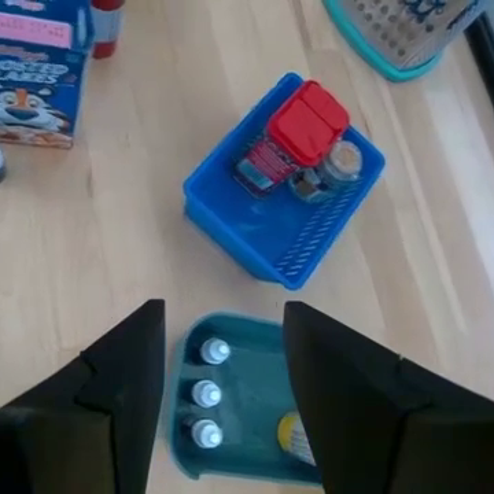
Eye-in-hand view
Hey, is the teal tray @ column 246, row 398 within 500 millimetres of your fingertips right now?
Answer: Yes.
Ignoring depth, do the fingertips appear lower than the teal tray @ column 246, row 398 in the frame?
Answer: No.
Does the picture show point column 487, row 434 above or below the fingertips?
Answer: Below.
